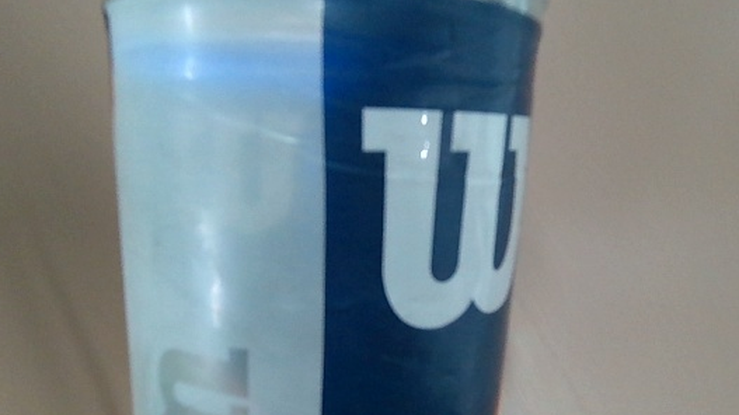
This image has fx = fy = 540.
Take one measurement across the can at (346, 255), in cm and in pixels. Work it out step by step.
Real size ~ 6.9 cm
Edges: (122, 255), (515, 255)
Size in the image = 515 - 122 = 393 px
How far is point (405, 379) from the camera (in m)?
0.088
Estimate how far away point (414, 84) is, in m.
0.079
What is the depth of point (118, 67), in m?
0.088
